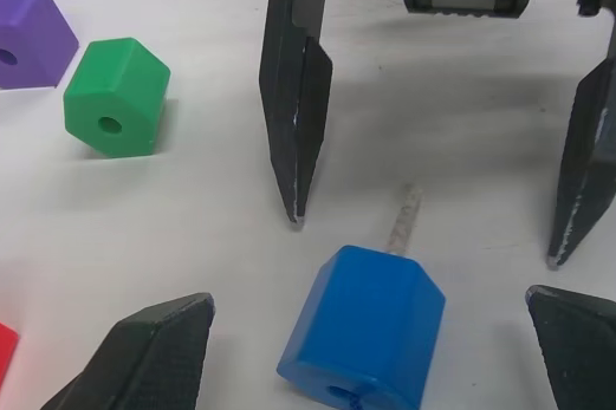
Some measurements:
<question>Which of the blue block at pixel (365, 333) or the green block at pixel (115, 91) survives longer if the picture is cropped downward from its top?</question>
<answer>the blue block</answer>
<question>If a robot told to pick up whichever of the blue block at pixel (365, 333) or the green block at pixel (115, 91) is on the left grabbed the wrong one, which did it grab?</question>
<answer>the blue block</answer>
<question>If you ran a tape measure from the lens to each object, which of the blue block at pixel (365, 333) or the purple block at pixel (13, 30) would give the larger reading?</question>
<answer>the purple block</answer>
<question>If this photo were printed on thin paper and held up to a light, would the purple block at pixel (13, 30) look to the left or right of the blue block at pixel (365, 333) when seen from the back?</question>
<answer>right</answer>
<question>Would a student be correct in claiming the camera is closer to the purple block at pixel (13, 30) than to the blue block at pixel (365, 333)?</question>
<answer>no</answer>
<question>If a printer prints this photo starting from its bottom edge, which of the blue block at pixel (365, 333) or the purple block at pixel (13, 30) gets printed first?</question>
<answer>the blue block</answer>
